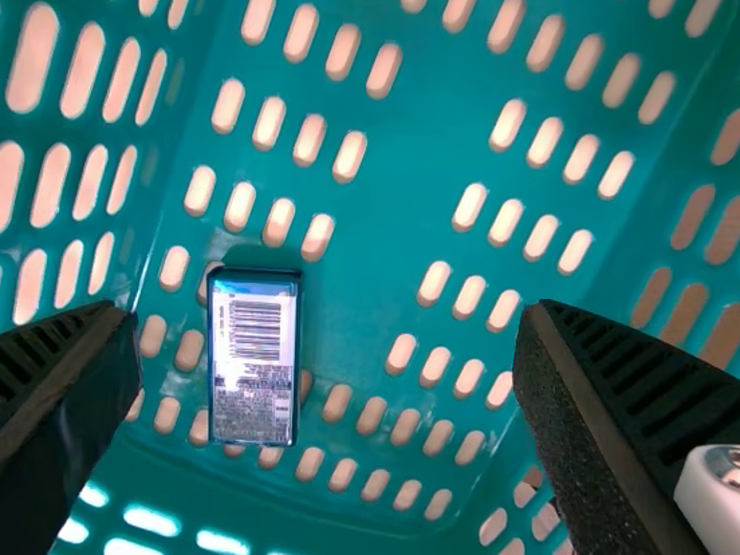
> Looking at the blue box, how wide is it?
Around 37 mm.
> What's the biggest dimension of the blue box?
Around 77 mm.
